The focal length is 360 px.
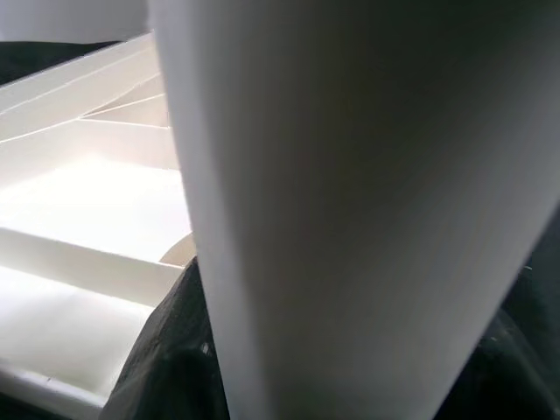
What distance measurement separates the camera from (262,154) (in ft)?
0.157

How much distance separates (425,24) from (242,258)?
0.132ft

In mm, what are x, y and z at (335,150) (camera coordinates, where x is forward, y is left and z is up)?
(46, -7, 7)

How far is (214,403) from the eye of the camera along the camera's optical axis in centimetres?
6.1

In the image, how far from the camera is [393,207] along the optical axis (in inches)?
1.98

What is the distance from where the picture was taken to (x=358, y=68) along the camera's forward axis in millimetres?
42

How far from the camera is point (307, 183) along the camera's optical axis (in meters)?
0.049

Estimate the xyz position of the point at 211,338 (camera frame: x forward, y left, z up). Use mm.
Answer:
(61, 12, -23)

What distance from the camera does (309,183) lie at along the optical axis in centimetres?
4.9

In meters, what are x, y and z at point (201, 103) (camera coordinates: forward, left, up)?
(0.048, 0.011, 0.014)

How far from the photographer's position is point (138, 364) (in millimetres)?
58

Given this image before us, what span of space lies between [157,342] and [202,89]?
0.042 meters

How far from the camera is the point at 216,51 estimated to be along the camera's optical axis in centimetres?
4.5

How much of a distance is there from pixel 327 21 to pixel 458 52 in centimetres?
1.6

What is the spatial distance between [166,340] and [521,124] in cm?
6.2

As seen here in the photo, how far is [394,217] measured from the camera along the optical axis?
0.051 meters
